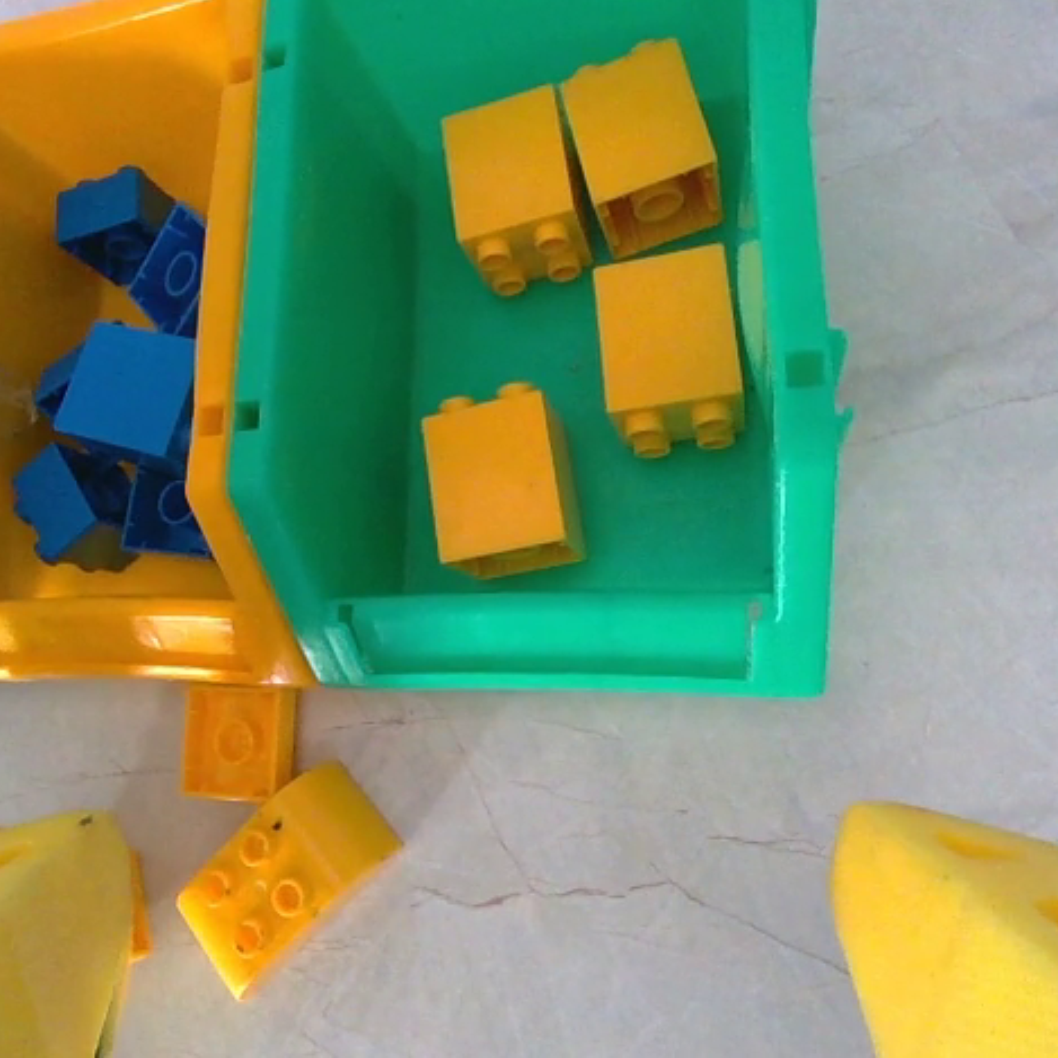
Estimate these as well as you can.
Please say whether the yellow plastic brick located at 316,838 is narrow enough for gripper fingers that open to 46 millimeters. Yes
In the picture, is the yellow plastic brick located at 316,838 further left or further right than the yellow plastic bin located at 14,111? right
What horizontal direction, left or right, takes the square yellow brick located at 637,120 to the yellow plastic brick located at 316,838 in this picture? left
